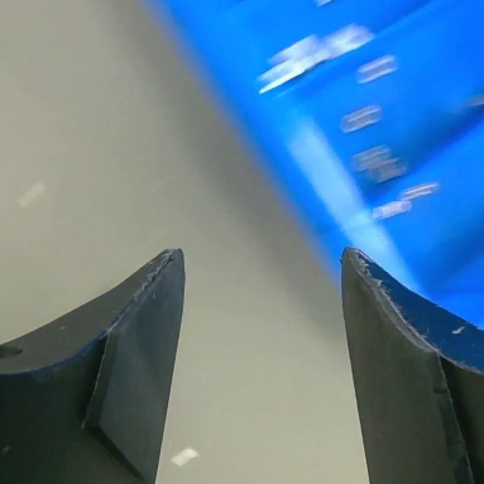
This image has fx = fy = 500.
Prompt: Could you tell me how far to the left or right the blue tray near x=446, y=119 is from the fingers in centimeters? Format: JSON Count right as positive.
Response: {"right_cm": 14}

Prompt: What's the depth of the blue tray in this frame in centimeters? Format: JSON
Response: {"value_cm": 36}

